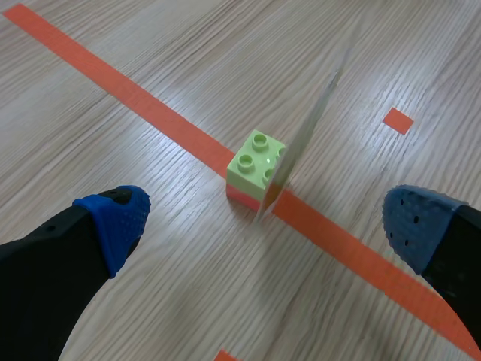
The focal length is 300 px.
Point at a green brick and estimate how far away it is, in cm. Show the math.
Position in the image: (251, 168)
Edges: (240, 190), (268, 136)
Size in pixels = sqrt((268 - 240)^2 + (190 - 136)^2) = 61 px
Actual size: about 3.6 cm
Distance = focal length * actual size / size in pixels = 300 * 3.6 / 61 = 17.7 cm
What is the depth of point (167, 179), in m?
0.207
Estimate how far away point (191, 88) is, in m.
0.237
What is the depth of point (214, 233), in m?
0.193
